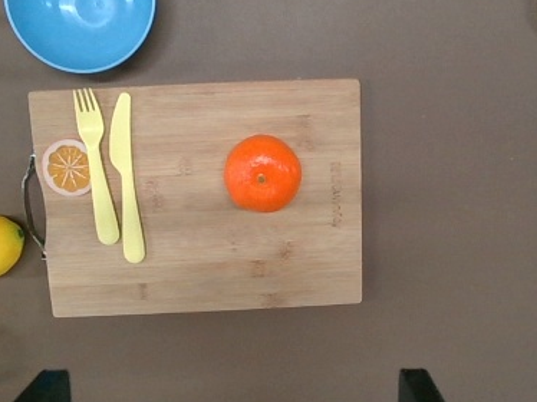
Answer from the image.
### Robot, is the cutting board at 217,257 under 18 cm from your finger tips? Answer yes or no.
No.

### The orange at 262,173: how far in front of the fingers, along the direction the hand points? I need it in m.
0.349 m.

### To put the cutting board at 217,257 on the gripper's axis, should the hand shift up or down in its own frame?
Down.

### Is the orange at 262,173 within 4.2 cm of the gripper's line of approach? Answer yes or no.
Yes.

